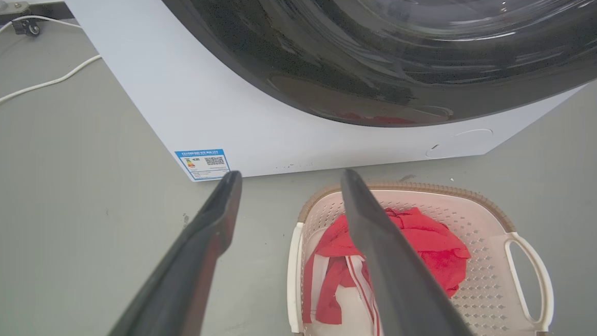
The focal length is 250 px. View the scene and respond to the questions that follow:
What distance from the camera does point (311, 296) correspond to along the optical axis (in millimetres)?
407

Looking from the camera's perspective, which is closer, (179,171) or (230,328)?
(230,328)

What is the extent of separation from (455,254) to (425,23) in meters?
0.33

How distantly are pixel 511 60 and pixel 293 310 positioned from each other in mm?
348

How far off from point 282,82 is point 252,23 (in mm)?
62

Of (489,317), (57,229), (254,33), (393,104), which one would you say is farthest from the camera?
(57,229)

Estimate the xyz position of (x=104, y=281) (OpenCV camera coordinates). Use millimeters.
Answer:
(-339, 200, 430)

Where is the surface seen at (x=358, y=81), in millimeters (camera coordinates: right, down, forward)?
(60, -87, 250)

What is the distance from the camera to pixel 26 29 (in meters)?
0.70

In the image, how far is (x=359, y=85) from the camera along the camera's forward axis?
0.25m

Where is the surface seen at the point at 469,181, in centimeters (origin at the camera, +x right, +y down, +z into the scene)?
(38.0, 3.0, 55.5)

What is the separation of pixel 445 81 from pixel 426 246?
22.9 cm

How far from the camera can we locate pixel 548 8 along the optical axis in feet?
0.72

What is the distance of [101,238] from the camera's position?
46.2 centimetres

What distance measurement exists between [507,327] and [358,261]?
0.690 feet

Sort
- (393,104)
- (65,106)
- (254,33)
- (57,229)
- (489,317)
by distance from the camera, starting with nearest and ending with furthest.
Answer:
(254,33), (393,104), (489,317), (57,229), (65,106)

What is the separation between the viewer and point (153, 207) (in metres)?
0.49

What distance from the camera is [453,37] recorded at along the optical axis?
236 mm

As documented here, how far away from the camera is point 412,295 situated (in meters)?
0.06

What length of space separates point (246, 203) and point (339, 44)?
1.202 feet

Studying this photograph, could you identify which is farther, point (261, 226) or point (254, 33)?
point (261, 226)

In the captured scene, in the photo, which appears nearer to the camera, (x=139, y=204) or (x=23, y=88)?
(x=139, y=204)

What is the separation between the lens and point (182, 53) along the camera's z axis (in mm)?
221
